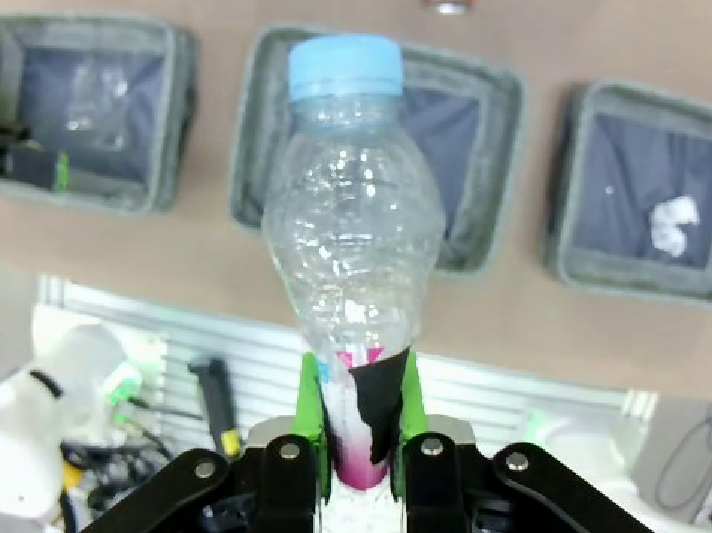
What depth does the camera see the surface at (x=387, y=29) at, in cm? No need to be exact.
59 cm

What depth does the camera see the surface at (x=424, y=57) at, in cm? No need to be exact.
54 cm

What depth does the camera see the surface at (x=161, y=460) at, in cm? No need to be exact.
84 cm

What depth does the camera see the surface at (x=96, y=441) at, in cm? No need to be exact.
81 cm

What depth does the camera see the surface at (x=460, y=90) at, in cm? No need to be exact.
59 cm

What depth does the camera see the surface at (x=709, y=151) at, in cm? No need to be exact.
58 cm

